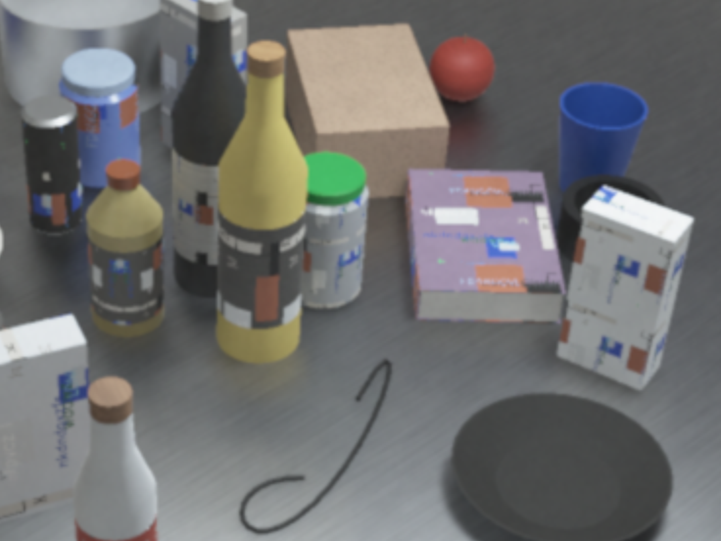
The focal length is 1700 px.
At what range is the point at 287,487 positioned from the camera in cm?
141.0

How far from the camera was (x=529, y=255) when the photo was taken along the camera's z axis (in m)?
1.62

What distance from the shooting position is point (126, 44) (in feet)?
5.86

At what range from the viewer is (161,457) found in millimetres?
1428

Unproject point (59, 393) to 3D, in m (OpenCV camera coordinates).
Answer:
(-0.233, 0.095, 1.301)

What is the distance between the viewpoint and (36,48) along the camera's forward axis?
1783 mm

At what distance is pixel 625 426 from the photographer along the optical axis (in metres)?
1.47

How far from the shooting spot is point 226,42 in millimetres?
1465

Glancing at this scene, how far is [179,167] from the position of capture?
152.8 cm

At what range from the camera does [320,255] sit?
1554 mm
